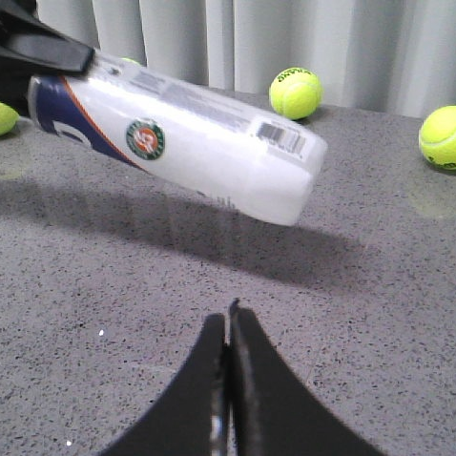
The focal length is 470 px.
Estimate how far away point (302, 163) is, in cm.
30.4
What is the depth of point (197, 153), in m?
0.31
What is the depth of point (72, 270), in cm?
40.0
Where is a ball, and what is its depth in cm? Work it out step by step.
Position in the image: (296, 90)
Edge pixels: (273, 81), (319, 104)
Span in pixels = √((319 - 273)² + (104 - 81)²) = 51 px
Real span ≈ 6.8 cm
Distance = focal length × real span / span in pixels = 470 × 6.8 / 51 = 62.7 cm
